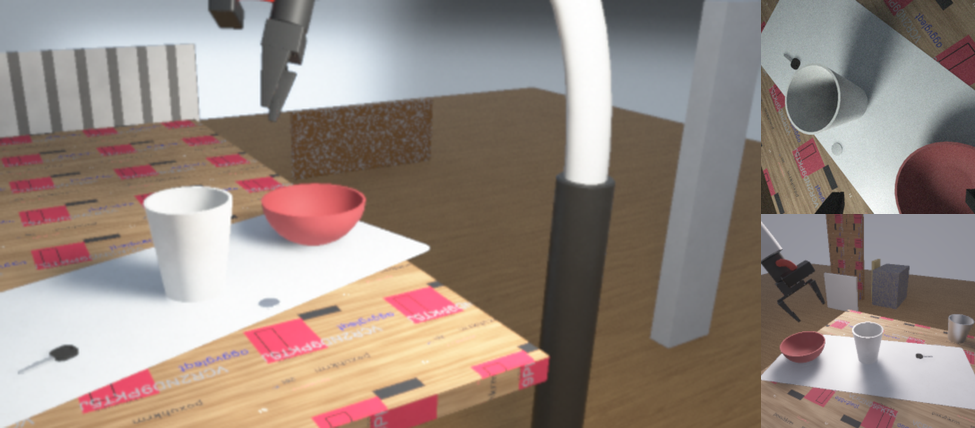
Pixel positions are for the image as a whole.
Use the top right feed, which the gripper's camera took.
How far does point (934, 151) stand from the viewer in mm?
228

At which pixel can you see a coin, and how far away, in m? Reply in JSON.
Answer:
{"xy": [836, 149], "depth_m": 0.313}

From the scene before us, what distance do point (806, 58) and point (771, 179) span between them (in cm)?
27.9

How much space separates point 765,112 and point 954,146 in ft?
1.306

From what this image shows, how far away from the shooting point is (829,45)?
0.330 meters

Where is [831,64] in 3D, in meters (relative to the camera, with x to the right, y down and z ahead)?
(-0.070, -0.080, 0.327)

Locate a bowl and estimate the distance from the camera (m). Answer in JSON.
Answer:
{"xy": [948, 178], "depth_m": 0.234}

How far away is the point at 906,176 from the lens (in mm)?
232

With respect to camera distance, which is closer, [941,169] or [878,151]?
[941,169]

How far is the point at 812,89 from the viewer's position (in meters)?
0.261

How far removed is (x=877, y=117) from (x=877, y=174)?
9.3 cm

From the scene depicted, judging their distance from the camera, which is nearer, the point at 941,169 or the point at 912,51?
the point at 941,169

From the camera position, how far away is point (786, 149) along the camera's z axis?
14.62 inches

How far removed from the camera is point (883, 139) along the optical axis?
0.279 metres

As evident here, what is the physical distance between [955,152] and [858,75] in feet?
0.621

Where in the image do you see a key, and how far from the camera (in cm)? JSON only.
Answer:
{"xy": [793, 62], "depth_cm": 36.3}

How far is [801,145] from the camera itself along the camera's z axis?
0.354 m

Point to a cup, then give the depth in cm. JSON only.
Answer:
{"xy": [821, 99], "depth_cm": 28.2}

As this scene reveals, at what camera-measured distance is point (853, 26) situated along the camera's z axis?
0.309m

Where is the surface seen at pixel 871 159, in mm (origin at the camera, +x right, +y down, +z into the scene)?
(6, 88, 286)

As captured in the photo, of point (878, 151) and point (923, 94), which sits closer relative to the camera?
point (923, 94)
